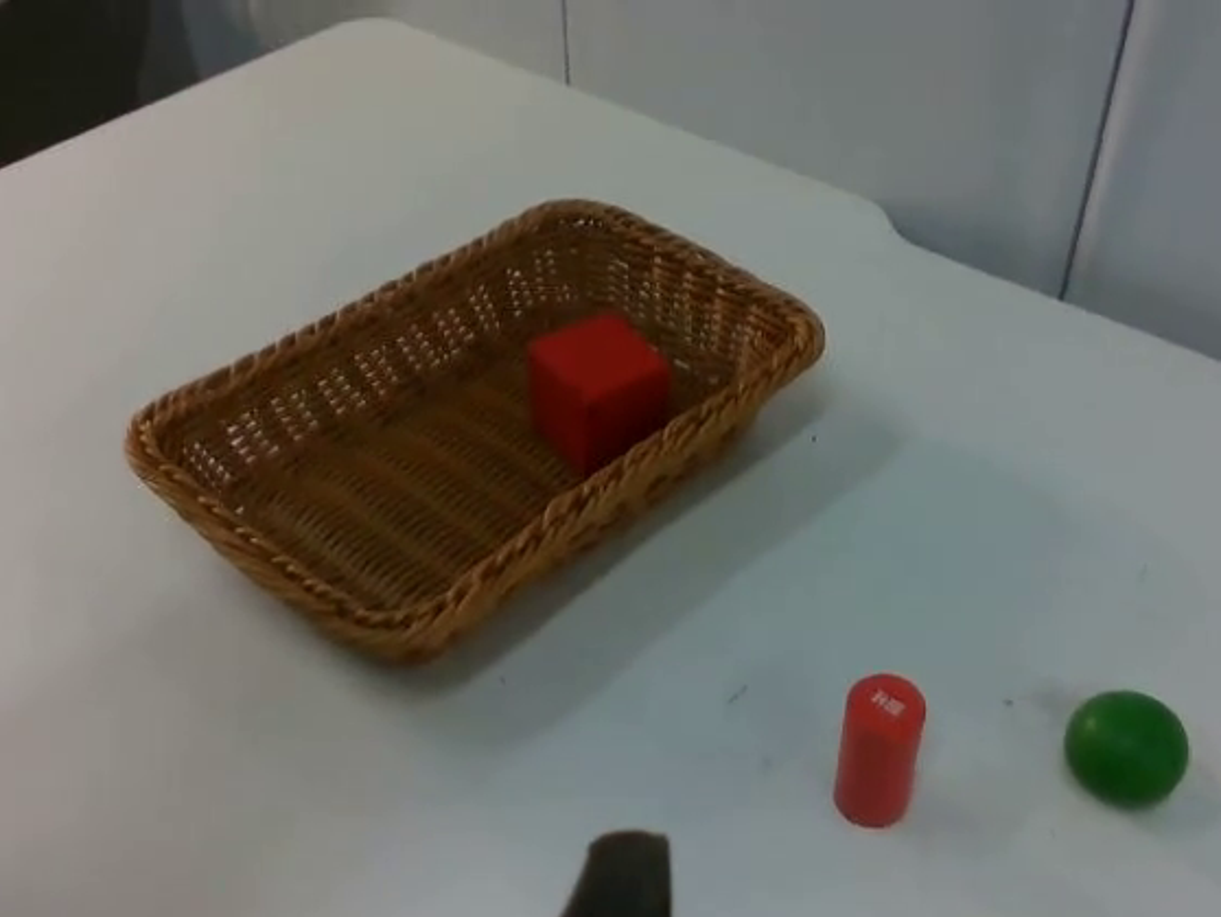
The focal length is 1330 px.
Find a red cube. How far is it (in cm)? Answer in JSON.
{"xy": [598, 388], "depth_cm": 59.7}
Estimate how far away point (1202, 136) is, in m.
0.686
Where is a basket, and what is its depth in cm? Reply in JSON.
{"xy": [386, 616], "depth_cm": 50.8}
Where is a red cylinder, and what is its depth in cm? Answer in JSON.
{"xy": [880, 751], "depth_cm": 47.4}
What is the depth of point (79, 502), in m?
0.642
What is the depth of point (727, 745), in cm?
53.7
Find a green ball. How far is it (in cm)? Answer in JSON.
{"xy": [1128, 747], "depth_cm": 49.1}
